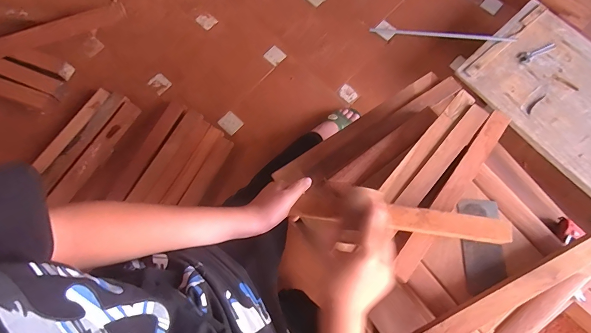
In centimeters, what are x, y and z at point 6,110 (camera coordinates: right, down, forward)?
(-103.7, -20.2, 125.7)

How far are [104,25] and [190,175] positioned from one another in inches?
26.87

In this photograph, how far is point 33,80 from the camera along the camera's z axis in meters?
1.281

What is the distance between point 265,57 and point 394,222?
991 mm

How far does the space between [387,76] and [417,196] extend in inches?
34.11

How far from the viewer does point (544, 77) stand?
1.162 metres

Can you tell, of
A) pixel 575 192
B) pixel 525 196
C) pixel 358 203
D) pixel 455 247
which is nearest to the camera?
pixel 358 203

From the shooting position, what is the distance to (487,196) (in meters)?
0.593

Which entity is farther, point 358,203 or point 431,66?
point 431,66

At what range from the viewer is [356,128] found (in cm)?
69.5

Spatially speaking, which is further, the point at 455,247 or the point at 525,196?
the point at 525,196

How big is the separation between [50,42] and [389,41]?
49.93 inches

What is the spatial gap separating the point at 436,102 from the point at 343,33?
0.774 m

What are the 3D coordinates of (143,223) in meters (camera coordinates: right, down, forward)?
(-0.183, 0.068, 0.422)

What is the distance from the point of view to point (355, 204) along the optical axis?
0.476 m

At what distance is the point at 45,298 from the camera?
0.230 m

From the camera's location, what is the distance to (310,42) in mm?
1346

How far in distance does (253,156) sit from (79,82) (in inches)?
27.53

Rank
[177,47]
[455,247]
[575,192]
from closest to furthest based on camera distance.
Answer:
[455,247] < [575,192] < [177,47]

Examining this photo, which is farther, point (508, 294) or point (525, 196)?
point (525, 196)

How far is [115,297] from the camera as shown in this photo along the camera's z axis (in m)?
0.272

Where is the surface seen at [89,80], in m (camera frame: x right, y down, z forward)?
(-0.747, -0.314, 1.271)

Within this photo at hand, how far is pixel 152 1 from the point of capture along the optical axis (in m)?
1.382
